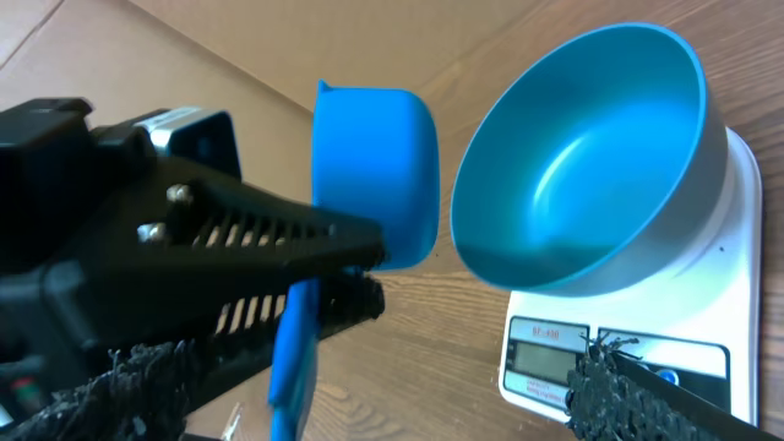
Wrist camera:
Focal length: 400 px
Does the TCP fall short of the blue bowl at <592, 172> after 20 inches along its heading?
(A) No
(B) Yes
A

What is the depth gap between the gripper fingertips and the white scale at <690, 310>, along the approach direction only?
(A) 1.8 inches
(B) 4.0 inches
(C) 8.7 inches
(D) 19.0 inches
B

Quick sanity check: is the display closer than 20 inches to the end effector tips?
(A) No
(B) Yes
B

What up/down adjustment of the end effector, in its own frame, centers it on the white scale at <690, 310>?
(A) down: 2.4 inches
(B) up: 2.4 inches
A

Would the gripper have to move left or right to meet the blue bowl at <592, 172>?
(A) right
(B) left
A

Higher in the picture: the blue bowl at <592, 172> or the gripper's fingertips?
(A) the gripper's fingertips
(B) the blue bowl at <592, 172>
B

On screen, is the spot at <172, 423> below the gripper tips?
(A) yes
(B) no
A

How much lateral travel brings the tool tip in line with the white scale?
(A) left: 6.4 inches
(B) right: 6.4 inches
B

